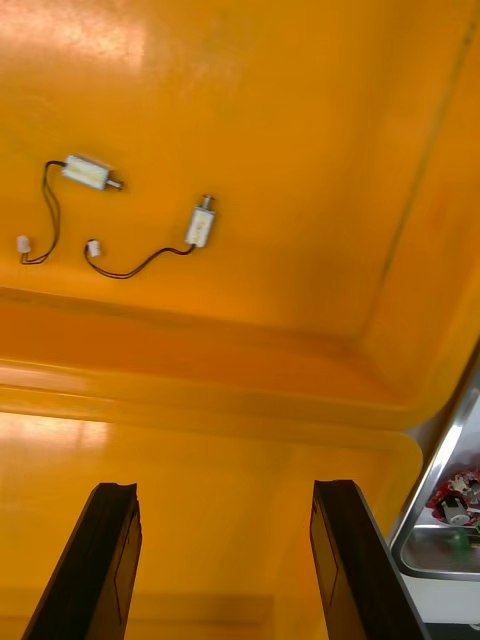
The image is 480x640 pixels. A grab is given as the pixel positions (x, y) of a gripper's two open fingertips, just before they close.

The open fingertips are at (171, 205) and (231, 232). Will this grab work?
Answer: Yes

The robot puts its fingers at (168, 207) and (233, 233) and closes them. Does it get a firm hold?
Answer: Yes

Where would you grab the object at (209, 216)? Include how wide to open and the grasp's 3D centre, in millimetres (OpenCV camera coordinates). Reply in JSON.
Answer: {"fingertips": [[173, 209], [229, 229]], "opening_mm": 33, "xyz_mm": [-16, -50, 217]}

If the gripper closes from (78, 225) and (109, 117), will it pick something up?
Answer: Yes

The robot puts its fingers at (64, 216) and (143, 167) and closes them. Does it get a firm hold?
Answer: No

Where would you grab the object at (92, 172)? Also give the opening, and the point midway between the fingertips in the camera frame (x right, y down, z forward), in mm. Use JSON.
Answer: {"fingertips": [[84, 204], [105, 141]], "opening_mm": 34, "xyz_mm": [-70, -71, 203]}

